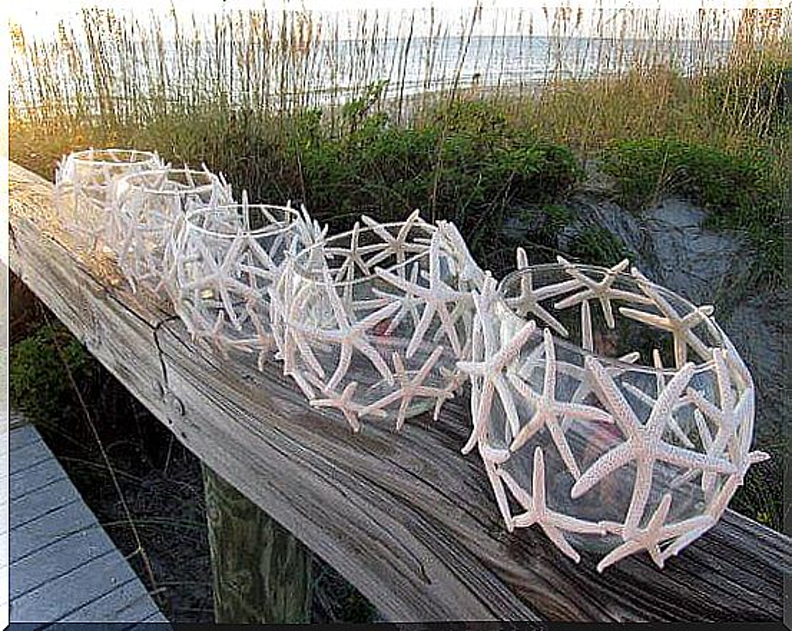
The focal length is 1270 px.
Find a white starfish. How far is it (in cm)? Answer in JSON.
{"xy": [642, 441], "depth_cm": 70.0}
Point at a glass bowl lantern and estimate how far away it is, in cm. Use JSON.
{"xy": [607, 409], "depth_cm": 71.5}
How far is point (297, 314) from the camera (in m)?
0.833
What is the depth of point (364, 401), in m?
0.846
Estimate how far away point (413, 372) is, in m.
0.826
